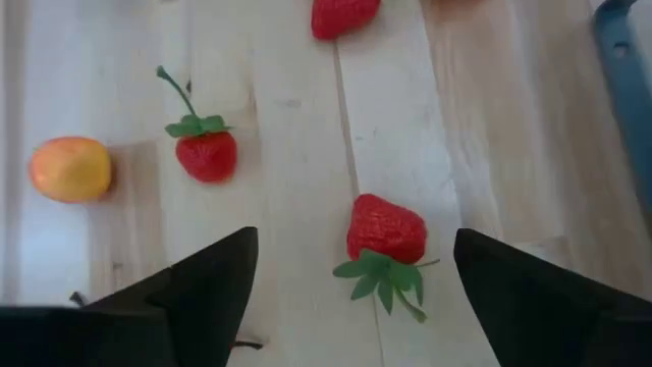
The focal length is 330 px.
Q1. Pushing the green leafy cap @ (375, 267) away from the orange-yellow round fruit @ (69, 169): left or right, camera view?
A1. right

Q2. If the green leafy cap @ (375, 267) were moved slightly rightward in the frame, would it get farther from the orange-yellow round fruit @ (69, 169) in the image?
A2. yes

